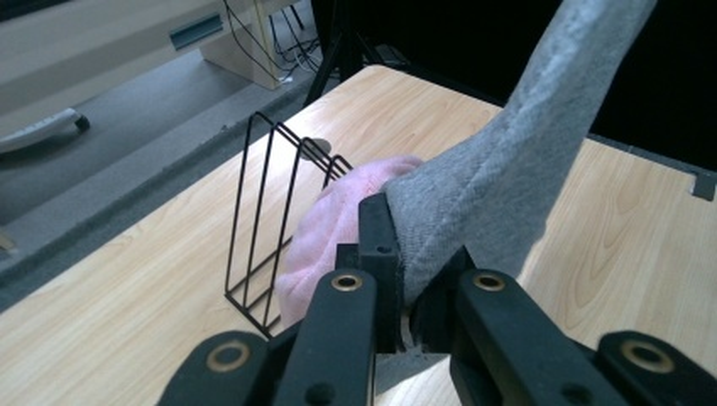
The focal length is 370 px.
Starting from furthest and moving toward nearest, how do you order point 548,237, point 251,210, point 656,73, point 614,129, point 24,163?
point 24,163, point 614,129, point 656,73, point 251,210, point 548,237

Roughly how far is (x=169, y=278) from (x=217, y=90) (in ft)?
5.103

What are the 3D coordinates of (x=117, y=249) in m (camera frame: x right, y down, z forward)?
(-0.288, 0.055, 0.434)

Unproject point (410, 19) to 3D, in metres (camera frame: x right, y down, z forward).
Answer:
(0.210, -0.757, 1.506)

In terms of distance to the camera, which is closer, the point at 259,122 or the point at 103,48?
the point at 103,48

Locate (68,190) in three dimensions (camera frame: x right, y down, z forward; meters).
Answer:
(-1.080, -0.048, 1.352)

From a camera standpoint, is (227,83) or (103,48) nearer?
(103,48)

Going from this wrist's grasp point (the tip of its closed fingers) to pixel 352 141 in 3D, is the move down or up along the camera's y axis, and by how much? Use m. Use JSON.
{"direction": "up", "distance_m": 0.099}

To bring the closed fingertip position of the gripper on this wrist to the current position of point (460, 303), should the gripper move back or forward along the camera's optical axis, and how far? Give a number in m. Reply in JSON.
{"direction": "back", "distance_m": 0.043}

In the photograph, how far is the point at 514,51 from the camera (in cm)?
130.0

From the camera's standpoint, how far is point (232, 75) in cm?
184.0

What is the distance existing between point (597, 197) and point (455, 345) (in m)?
0.462

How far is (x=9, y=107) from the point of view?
3.412ft

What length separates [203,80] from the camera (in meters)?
1.817

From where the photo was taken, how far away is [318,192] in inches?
18.82

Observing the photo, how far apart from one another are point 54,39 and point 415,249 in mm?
1391

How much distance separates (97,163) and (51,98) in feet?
1.276

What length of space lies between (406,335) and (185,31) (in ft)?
5.020

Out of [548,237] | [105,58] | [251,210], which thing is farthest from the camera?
[105,58]

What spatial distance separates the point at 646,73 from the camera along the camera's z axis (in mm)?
1093

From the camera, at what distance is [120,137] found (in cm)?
154.4

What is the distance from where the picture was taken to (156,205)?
128.2cm

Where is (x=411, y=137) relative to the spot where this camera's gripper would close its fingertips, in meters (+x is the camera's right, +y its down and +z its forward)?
(0.068, -0.103, 0.427)

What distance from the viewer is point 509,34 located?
4.176 feet

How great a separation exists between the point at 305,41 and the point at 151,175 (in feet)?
3.714

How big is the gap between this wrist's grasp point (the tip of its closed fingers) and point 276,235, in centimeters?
34.1

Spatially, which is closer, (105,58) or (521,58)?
(105,58)
